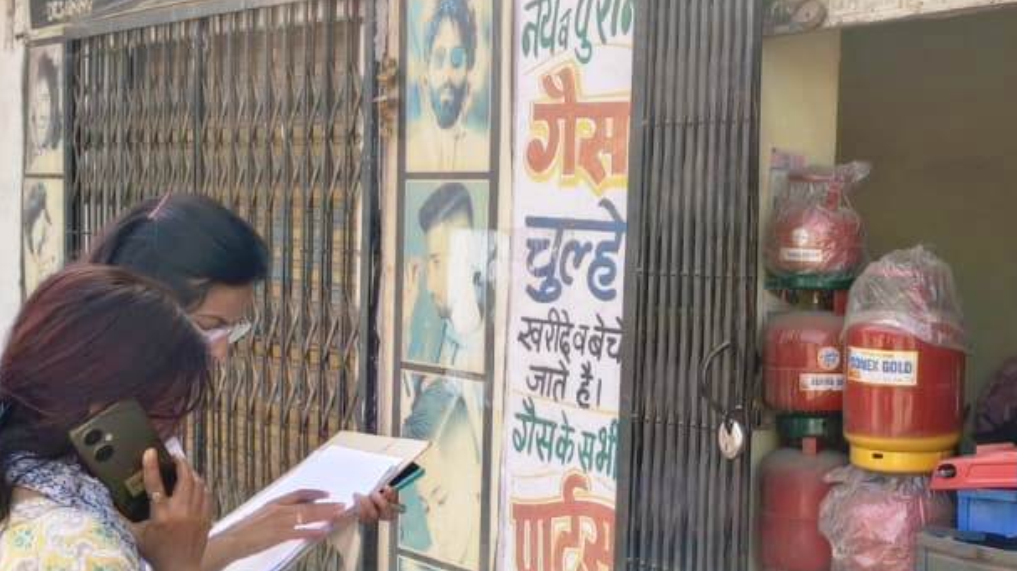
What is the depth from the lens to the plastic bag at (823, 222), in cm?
435.5
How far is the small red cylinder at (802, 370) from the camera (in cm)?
433.2
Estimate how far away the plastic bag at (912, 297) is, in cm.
419.1
